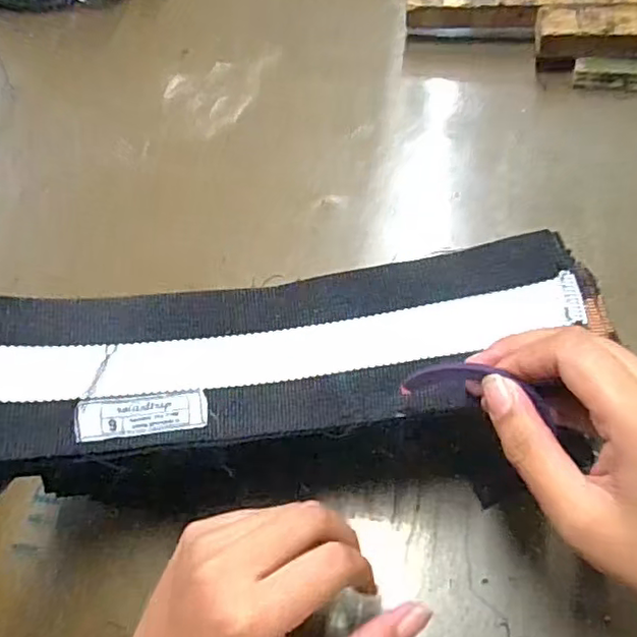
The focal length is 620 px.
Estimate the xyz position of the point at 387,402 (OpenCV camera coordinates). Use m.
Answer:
(0.033, 0.039, 0.290)

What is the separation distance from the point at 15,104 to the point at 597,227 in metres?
0.69

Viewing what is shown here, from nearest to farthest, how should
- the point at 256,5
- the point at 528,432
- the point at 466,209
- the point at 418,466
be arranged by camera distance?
the point at 528,432, the point at 418,466, the point at 466,209, the point at 256,5

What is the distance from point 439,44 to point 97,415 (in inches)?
18.38

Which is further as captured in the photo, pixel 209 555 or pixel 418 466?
pixel 418 466

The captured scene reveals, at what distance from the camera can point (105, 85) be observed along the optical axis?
2.740ft

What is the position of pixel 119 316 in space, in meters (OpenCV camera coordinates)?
(-0.098, -0.001, 0.314)

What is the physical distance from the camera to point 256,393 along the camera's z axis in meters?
0.30

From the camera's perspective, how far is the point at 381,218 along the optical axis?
475 millimetres

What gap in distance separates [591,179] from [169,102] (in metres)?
0.51

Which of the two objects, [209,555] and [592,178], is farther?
[592,178]

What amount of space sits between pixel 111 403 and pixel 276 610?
12.6 centimetres

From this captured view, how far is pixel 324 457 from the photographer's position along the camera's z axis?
38.1cm

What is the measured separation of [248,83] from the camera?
0.90 m

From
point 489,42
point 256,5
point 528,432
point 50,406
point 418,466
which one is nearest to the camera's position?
point 528,432

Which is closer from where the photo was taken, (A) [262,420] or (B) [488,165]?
(A) [262,420]

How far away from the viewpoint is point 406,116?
53.5 cm

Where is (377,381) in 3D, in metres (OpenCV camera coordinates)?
(0.028, 0.029, 0.292)

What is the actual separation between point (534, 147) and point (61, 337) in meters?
0.40

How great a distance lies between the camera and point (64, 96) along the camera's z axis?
815 millimetres

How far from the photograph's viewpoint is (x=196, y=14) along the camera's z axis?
0.84 meters

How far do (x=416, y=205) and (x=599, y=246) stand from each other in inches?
5.50

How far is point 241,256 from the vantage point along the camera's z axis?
48.2 cm
